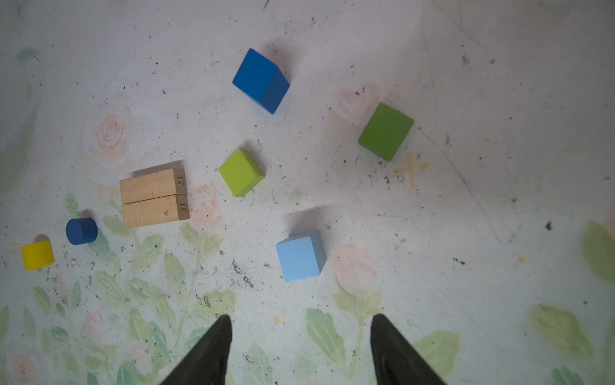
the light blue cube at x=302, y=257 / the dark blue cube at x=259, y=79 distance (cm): 13.5
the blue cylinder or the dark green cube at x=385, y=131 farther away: blue cylinder
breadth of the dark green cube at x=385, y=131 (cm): 2.8
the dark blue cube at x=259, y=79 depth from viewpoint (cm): 17.0
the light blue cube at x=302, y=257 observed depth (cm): 16.6
